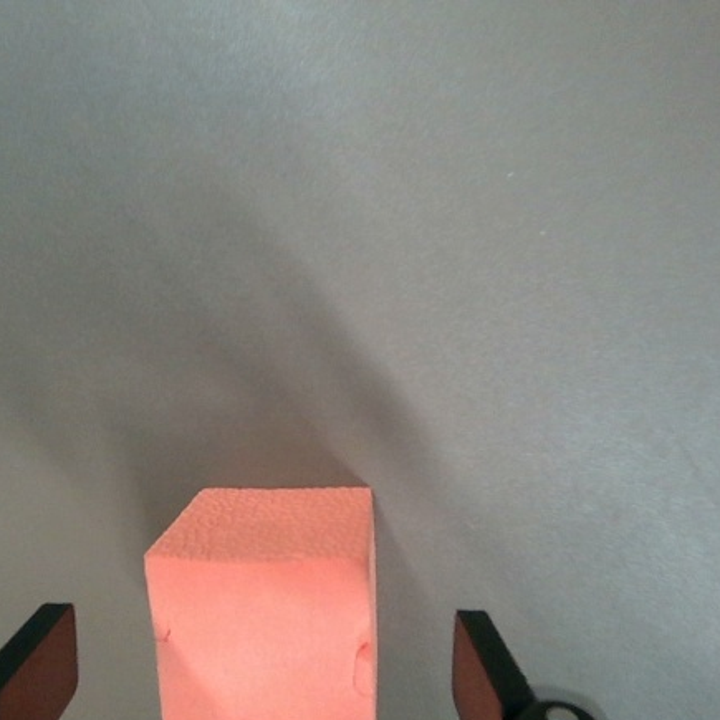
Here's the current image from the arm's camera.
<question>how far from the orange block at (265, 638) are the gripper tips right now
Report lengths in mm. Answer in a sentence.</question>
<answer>The distance from the fingertips to the orange block at (265, 638) is 8 millimetres.</answer>
